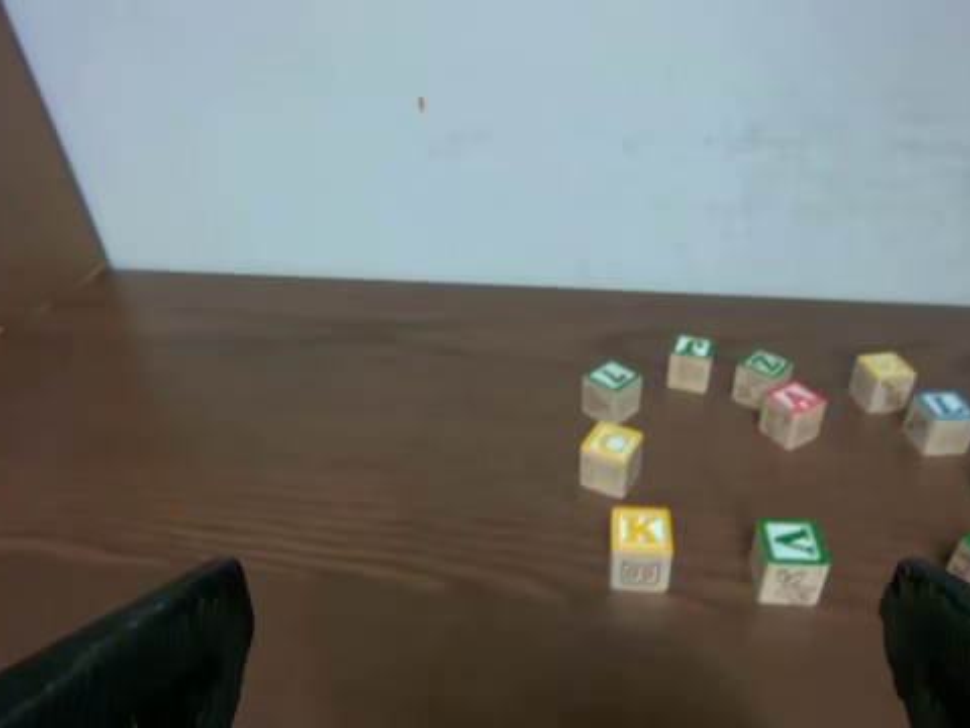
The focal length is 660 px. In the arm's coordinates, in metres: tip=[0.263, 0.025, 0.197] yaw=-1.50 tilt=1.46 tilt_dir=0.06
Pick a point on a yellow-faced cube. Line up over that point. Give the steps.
Yellow-faced cube: at (641, 524)
Spot straight below the gripper: below the image
Error right in the image ≈ 0.045 m
Error up in the image ≈ 0.179 m
Image right, in the arm's axes = (cos(yaw), sin(yaw)) = (cos(-1.50), sin(-1.50)) = (0.071, -0.997)
Image up, in the arm's axes = (-sin(yaw), cos(yaw)) = (0.997, 0.071)
Move = error right × image right + error up × image up = 0.045 × (0.071, -0.997) + 0.179 × (0.997, 0.071) = (0.182, -0.032) m
Target = tip + move = (0.263, 0.025) + (0.182, -0.032) = (0.445, -0.007) m
Distance to move = √(0.182² + (-0.032)²) = 0.185 m
Lined up before the move (within 0.02 m)? 0.185 ≥ 0.02, so no
